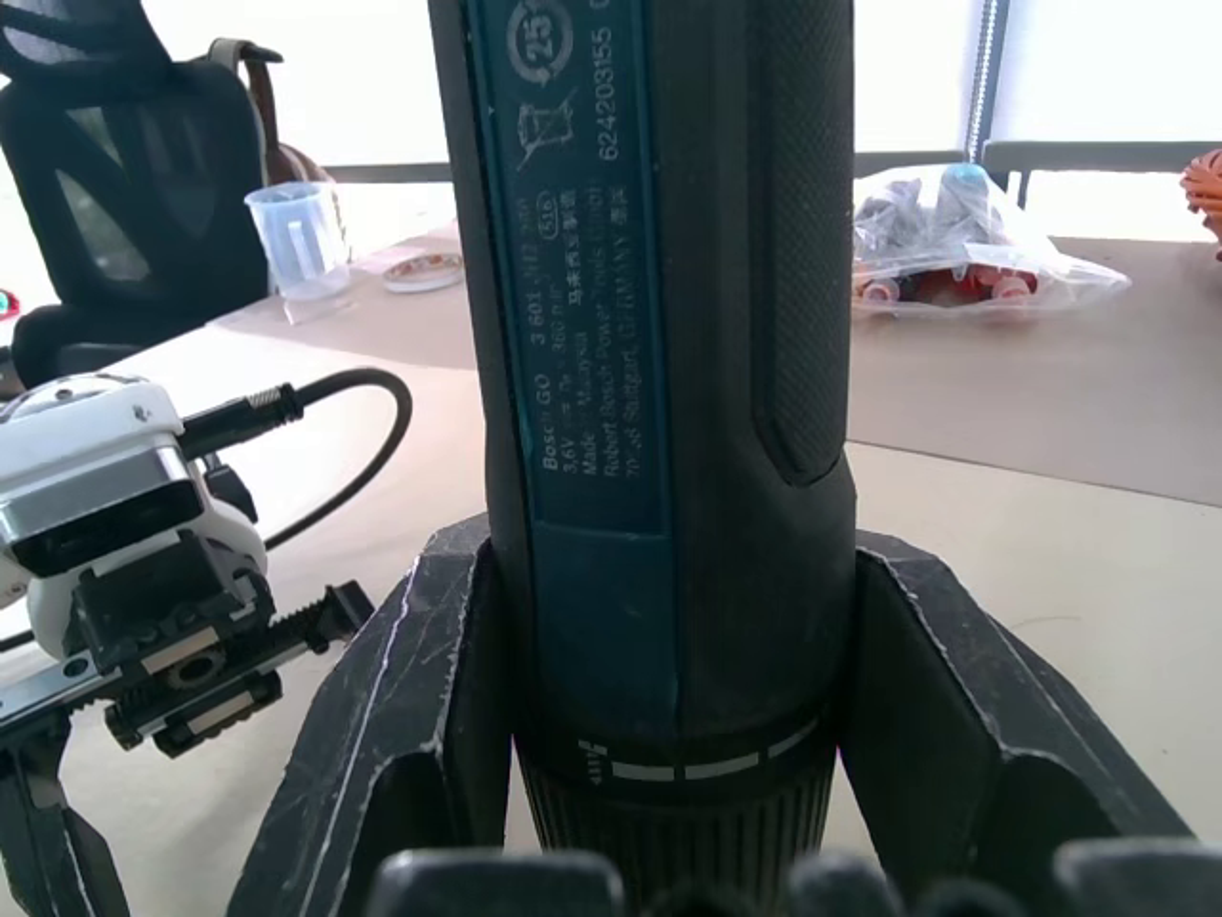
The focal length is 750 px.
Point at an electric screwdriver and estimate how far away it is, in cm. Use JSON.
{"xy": [652, 151], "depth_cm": 5.7}
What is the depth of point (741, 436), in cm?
6.2
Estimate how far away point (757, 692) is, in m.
0.070
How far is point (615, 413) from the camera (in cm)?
6.3
